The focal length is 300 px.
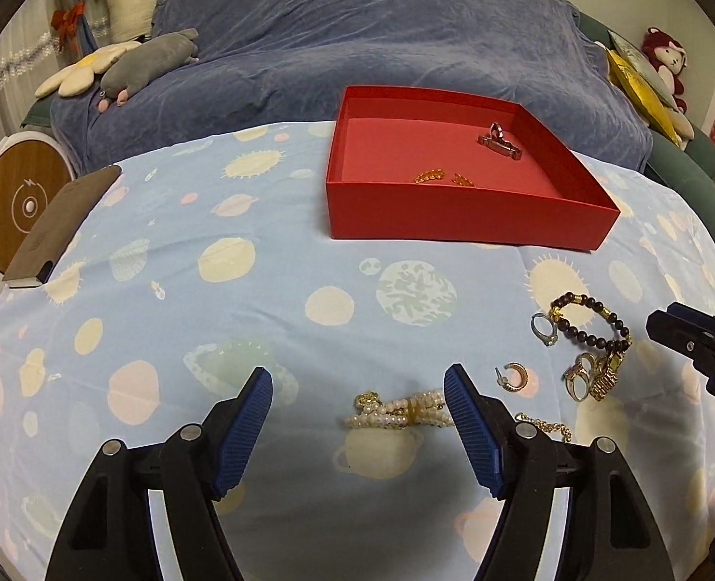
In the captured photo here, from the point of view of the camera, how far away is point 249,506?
0.364 ft

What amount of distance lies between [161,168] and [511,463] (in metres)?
0.423

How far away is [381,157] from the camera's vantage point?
28.5 centimetres

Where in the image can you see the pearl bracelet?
(397, 414)

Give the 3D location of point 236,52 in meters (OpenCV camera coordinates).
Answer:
(-0.442, -0.874, 0.769)

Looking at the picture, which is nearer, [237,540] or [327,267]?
[237,540]

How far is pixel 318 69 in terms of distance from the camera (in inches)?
24.16

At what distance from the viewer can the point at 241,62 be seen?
0.676 meters

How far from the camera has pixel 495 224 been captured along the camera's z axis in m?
0.197

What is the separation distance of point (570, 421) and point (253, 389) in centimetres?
17.3

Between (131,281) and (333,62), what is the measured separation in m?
0.740

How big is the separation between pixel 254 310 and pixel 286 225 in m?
0.077

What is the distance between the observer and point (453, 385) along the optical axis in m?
0.106

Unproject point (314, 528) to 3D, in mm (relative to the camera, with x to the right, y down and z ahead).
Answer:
(-20, 111, 107)

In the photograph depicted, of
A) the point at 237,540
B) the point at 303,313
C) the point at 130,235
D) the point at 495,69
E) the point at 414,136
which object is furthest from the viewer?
the point at 495,69

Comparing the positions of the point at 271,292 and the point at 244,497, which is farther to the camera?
the point at 271,292

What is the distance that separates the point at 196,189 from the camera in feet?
0.854

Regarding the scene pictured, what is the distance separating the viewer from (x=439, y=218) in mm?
195
